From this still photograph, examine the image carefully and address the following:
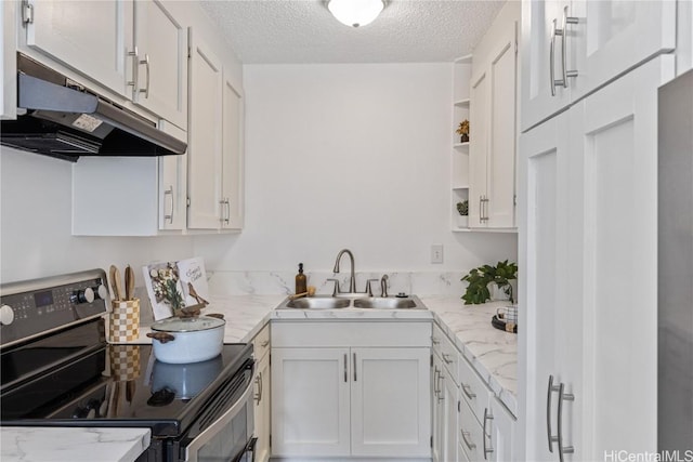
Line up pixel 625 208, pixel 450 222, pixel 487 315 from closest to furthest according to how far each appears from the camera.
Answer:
pixel 625 208, pixel 487 315, pixel 450 222

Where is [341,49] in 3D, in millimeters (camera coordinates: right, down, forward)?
(-29, -1089, 2789)

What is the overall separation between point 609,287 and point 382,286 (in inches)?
90.1

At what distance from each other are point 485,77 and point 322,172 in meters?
1.17

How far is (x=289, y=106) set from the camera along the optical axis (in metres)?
3.06

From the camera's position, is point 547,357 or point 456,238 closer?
point 547,357

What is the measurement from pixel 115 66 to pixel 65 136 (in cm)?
25

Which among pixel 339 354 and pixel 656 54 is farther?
pixel 339 354

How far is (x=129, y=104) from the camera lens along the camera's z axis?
145 cm

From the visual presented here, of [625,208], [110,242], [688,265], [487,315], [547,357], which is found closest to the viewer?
[688,265]

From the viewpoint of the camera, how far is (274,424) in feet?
8.28

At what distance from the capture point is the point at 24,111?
97cm

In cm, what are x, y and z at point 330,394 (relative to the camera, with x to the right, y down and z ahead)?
(-9, 89, 253)

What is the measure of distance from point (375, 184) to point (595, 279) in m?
2.34

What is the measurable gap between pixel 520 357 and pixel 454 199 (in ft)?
6.62

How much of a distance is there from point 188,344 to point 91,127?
0.70 m

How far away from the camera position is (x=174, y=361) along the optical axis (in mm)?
1470

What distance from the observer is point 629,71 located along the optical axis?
66 cm

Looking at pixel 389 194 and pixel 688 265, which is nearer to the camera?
pixel 688 265

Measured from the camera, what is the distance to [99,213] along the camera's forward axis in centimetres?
170

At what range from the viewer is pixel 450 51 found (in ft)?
9.21

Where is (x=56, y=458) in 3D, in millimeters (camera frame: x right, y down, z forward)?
(-525, 412, 844)

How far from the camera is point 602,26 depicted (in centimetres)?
75
